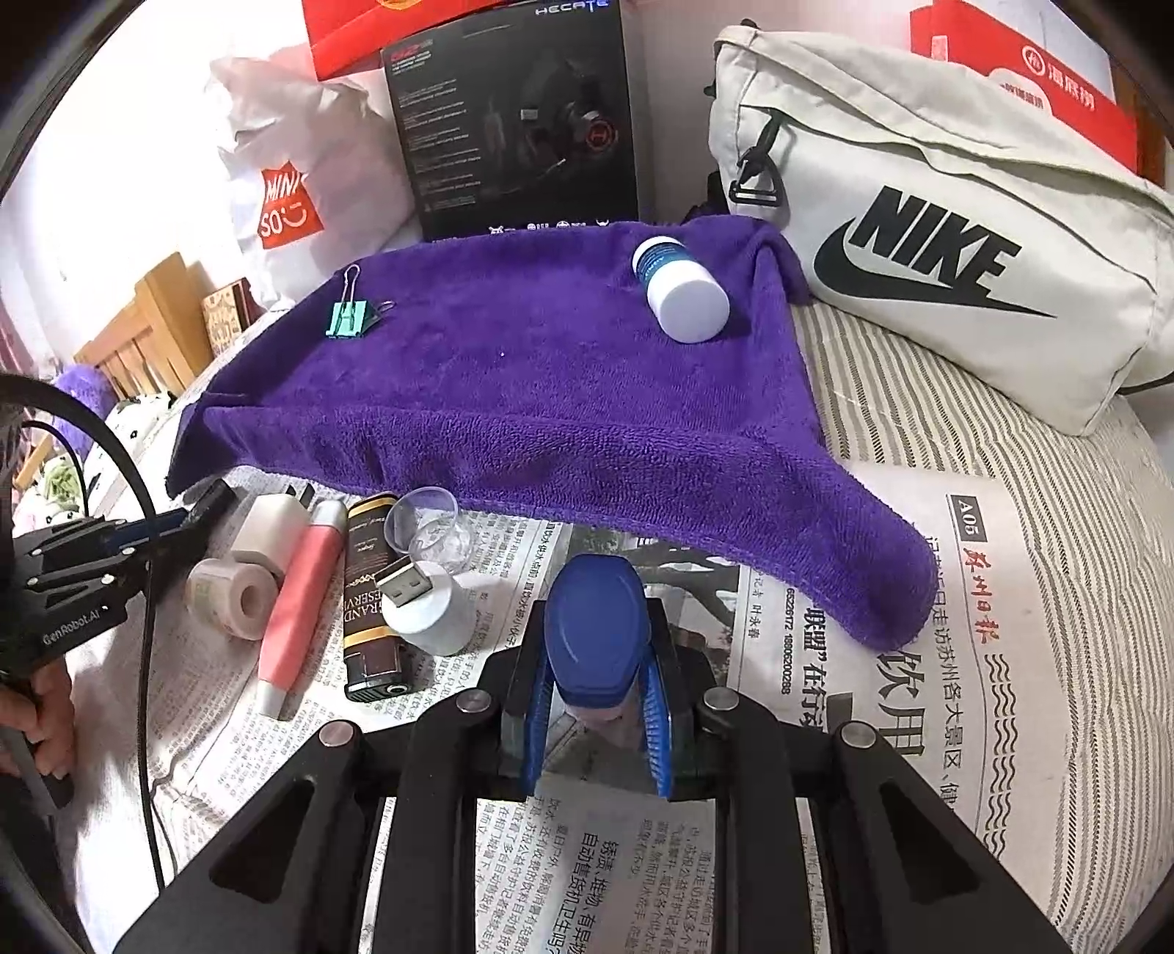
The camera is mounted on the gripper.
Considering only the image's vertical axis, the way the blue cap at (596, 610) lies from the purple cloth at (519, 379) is down.
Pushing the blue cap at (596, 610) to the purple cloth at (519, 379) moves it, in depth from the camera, farther
